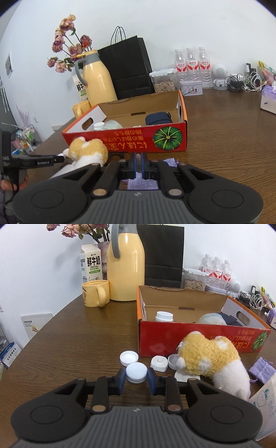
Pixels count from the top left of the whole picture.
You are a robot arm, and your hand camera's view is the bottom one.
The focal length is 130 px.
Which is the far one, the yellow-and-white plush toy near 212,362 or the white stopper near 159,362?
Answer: Depth comparison of the yellow-and-white plush toy near 212,362 and the white stopper near 159,362: the farther is the white stopper.
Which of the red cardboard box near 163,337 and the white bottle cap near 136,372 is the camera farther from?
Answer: In terms of distance to the camera, between the red cardboard box near 163,337 and the white bottle cap near 136,372 the larger belongs to the red cardboard box.
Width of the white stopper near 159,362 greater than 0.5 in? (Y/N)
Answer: Y
